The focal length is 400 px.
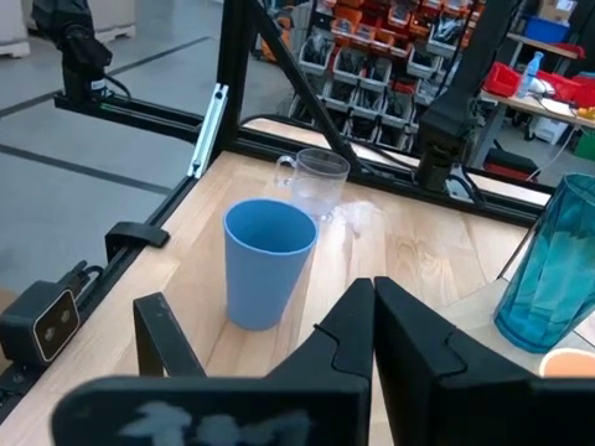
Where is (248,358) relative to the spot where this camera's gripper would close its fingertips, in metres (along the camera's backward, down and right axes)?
(-0.249, 0.100, -0.062)

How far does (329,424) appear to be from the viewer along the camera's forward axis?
35 mm

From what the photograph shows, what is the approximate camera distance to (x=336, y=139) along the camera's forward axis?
0.645 meters

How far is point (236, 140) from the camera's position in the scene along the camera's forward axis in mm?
683

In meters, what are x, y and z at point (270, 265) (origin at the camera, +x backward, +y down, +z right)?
(-0.325, 0.034, -0.020)

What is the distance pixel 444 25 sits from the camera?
1982mm

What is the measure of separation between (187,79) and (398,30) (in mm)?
1963

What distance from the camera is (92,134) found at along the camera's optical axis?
2.388m

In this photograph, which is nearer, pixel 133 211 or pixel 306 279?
pixel 306 279

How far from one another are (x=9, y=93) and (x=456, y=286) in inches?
118.44

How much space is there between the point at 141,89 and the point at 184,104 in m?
0.359

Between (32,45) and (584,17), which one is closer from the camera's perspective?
(32,45)

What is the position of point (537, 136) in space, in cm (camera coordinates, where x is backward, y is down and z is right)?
(-403.5, -91.3, 254.2)

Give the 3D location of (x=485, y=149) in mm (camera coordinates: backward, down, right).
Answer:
(-2459, -470, 1197)

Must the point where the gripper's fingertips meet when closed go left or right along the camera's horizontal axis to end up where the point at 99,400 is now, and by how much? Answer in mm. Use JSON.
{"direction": "left", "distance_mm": 37}

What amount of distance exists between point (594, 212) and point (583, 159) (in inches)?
173.98

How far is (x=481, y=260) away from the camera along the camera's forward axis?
56.0 centimetres

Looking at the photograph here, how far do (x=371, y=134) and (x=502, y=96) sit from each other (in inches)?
28.61

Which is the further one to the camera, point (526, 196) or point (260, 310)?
point (526, 196)

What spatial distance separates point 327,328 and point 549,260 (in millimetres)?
333

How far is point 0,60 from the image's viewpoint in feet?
9.829

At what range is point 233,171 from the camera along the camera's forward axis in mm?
631

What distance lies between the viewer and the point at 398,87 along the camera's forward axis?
7.203 feet

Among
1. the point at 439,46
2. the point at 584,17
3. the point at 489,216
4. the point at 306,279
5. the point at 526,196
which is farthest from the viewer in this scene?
the point at 584,17

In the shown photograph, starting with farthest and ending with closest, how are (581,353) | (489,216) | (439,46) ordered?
(439,46)
(489,216)
(581,353)

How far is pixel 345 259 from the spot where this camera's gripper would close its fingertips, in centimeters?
39.8

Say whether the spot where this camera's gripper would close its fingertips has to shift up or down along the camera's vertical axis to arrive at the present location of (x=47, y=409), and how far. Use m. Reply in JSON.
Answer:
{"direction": "down", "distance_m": 0.112}
